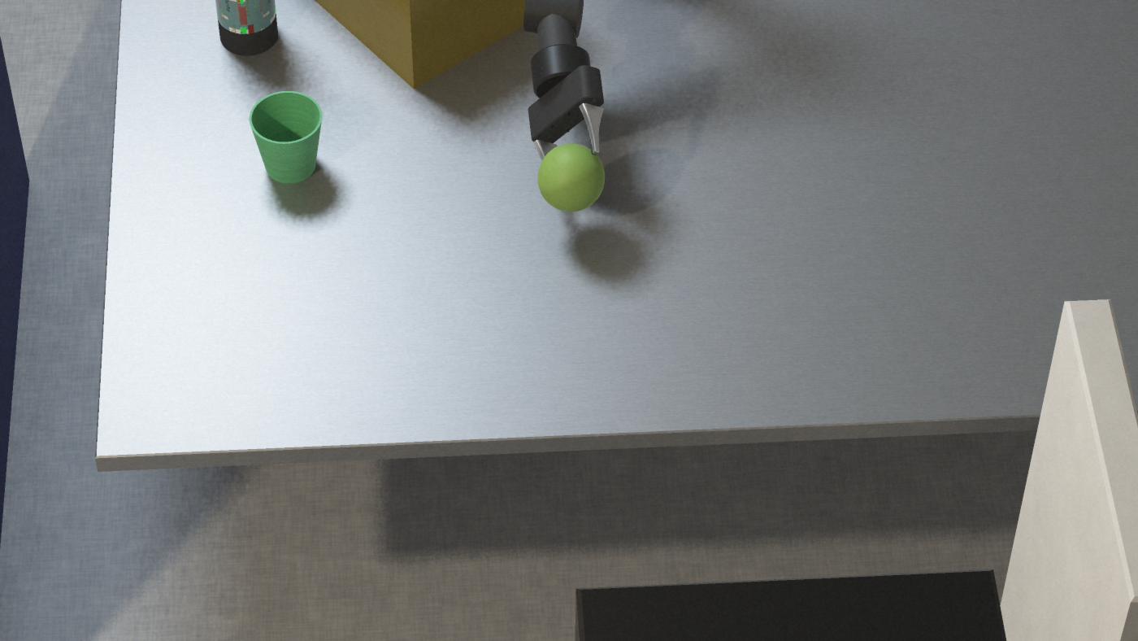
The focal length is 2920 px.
Operator: From the camera's point of view, is the cup at column 287, row 134 more than 780 cm away?
Robot: nope
Operator: From this vantage point, how far off is point column 658, row 163? (in centimeters)
Robot: 367 cm
Operator: How much distance separates the camera from point column 86, row 467? (in centimeters)
Robot: 414 cm
Operator: Point column 228, row 32: more than 200 cm from the lens or not?
Robot: yep
